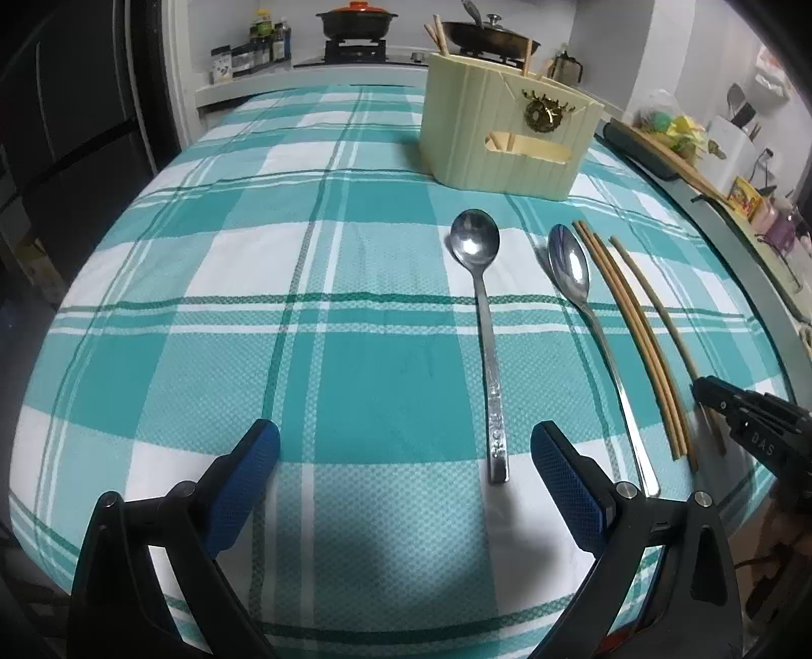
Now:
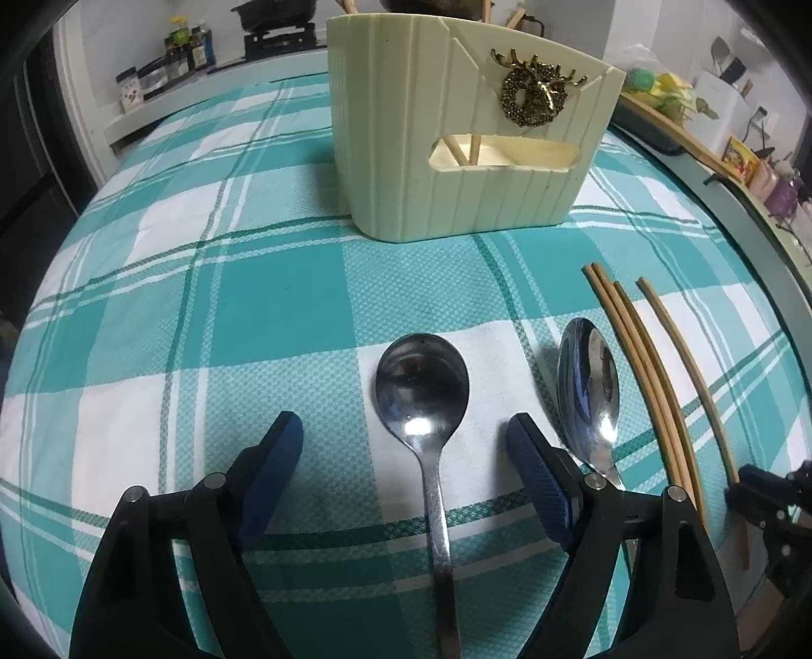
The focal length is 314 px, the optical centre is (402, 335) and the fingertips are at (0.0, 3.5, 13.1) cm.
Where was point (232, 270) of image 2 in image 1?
[355, 184]
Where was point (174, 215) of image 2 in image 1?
[298, 154]
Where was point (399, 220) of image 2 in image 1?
[463, 176]
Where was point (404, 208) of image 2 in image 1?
[467, 169]
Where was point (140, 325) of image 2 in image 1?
[282, 201]
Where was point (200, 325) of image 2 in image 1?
[336, 204]
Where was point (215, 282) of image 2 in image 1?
[344, 188]
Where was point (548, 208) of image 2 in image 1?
[552, 187]
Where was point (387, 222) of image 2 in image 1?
[456, 176]
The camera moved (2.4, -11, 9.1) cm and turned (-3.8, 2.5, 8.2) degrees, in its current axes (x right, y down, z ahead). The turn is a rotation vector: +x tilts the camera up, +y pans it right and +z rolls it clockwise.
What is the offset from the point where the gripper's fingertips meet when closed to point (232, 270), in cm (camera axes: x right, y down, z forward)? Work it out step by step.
In image 1: (355, 184)
Lens distortion: too large to triangulate
Depth ~ 16.0 cm
Right of the camera ~ -9.9 cm
Down from the camera ~ -3.8 cm
Offset = (right, down, depth) - fingertips = (-9.9, -3.8, 16.0) - (0.0, 3.5, 13.1) = (-9.9, -7.3, 2.9) cm
If I closed now, would that point be between the fingertips? no
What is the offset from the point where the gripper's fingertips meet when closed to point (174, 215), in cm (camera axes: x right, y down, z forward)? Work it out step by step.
In image 1: (298, 154)
Lens distortion: too large to triangulate
Depth ~ 19.2 cm
Right of the camera ~ -18.7 cm
Down from the camera ~ -9.8 cm
Offset = (right, down, depth) - fingertips = (-18.7, -9.8, 19.2) - (0.0, 3.5, 13.1) = (-18.7, -13.3, 6.1) cm
If I closed now, would that point be between the fingertips? no
